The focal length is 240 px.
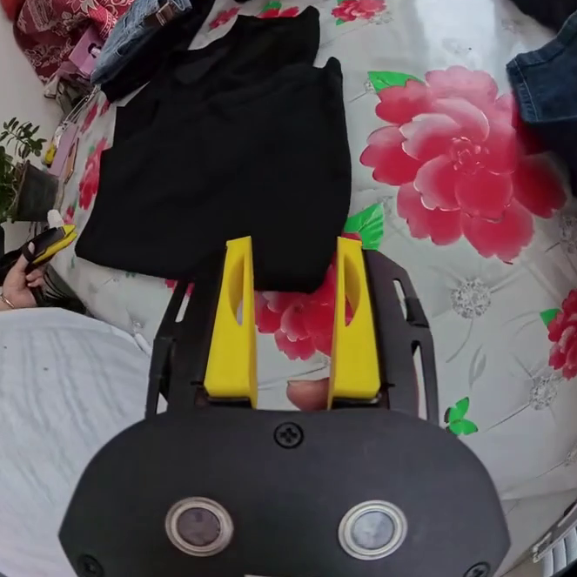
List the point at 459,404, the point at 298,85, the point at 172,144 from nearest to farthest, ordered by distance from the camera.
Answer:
1. the point at 459,404
2. the point at 298,85
3. the point at 172,144

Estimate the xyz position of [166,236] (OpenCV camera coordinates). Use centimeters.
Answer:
(-20.3, -8.2, 37.0)

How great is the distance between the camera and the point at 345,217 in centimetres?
25.2

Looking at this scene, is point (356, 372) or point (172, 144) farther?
point (172, 144)

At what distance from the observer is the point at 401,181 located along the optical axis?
0.756 feet

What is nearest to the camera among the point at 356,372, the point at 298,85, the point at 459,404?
the point at 356,372

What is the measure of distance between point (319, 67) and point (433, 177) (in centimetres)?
23.8

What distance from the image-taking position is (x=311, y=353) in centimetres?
27.4

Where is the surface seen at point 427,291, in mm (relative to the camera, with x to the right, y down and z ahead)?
(138, 7, 224)

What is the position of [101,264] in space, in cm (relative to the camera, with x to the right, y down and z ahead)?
(-42.7, -4.0, 46.0)

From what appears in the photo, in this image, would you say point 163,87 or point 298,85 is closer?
point 298,85

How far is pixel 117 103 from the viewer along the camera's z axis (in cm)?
54.1

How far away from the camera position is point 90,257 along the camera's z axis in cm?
48.3

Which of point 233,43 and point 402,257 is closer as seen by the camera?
point 402,257

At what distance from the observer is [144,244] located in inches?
15.56

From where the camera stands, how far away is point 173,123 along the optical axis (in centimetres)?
37.8

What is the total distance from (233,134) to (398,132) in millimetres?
234

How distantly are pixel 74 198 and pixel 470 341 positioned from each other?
108.8 centimetres

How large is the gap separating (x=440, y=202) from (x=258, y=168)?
0.225 meters

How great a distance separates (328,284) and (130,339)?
37.1cm

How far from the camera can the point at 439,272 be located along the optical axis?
0.219m

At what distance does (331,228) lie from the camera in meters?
0.258

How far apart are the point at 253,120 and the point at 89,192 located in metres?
0.623
